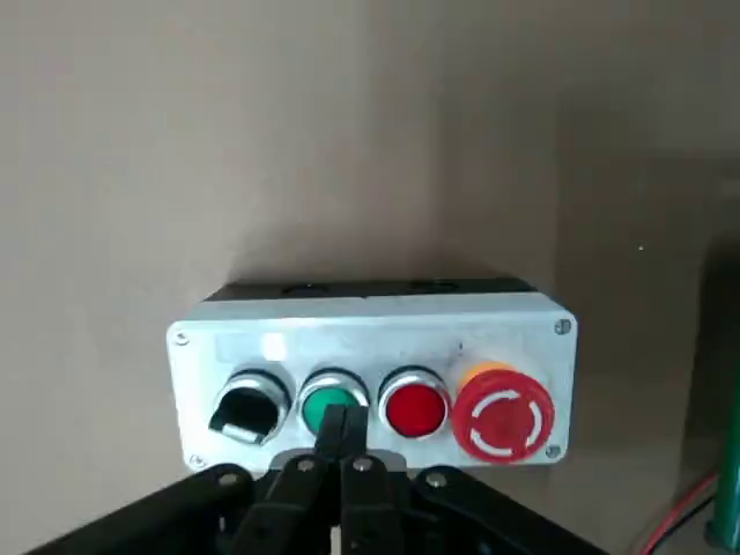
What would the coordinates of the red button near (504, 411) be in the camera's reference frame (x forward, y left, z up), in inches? (6.6, -2.0, -1.9)
